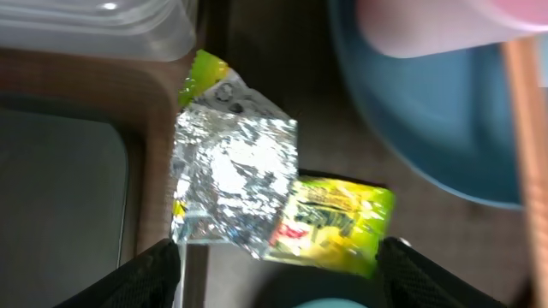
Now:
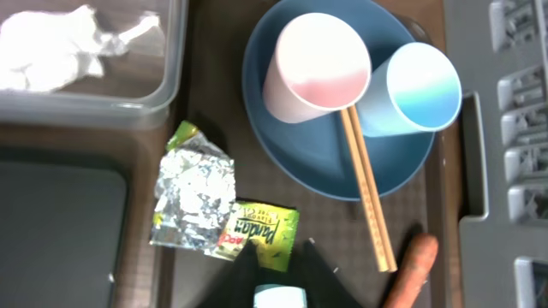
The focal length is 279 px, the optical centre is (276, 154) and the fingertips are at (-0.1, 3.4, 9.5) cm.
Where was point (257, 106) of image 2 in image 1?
[349, 33]
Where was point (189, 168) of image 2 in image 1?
[222, 131]
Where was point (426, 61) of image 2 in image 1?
out of view
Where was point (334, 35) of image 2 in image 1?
out of view
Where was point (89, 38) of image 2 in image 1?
out of view
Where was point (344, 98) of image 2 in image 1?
out of view
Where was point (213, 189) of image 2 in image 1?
[262, 160]
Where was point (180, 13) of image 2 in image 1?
out of view
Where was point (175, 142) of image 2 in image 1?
[192, 88]
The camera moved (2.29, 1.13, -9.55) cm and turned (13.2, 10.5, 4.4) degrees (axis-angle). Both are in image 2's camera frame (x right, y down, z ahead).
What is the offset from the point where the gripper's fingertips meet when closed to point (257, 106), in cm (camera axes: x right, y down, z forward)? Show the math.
In image 1: (349, 33)
Lens distortion: small
Without the rotation = (349, 33) rotated by (-13.2, -10.5, -4.4) degrees = (287, 103)
Disparity in x = 287 - 257 = 30 px
Pixels from centre = 287 - 276 = 11 px
Depth = (focal length × move right - pixels from centre × move ahead) / disparity = (279 × 2.29 - 11 × (-9.55)) / 30 = (638.91 - (-105.05)) / 30 = 743.96 / 30 = 24.8 cm
Right of the camera = (x - centre x) × depth / focal length = (257 - 276) × 24.8 / 279 = -1.7 cm
Down from the camera = (y - centre y) × depth / focal length = (106 - 154) × 24.8 / 279 = -4.3 cm
From the fingertips = (right, down, depth) - fingertips = (-1.7, -4.3, 24.8) - (-0.1, 3.4, 9.5) = (-1.6, -7.7, 15.3) cm
Between the fingers? no
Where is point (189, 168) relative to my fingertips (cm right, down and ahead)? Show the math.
In image 1: (222, 131)
Lens distortion: small
Without the rotation = (222, 131) rotated by (-13.2, -10.5, -4.4) degrees = (166, 203)
Disparity in y = 203 - 168 = 35 px
Pixels from centre = 203 - 154 = 49 px
Depth = (focal length × move down - pixels from centre × move ahead) / disparity = (279 × 1.13 - 49 × (-9.55)) / 35 = (315.27 - (-467.95)) / 35 = 783.22 / 35 = 22.4 cm
Right of the camera = (x - centre x) × depth / focal length = (189 - 276) × 22.4 / 279 = -7.0 cm
Down from the camera = (y - centre y) × depth / focal length = (168 - 154) × 22.4 / 279 = 1.1 cm
From the fingertips = (right, down, depth) - fingertips = (-7.0, 1.1, 22.4) - (-0.1, 3.4, 9.5) = (-6.9, -2.3, 12.9) cm
Between the fingers? no
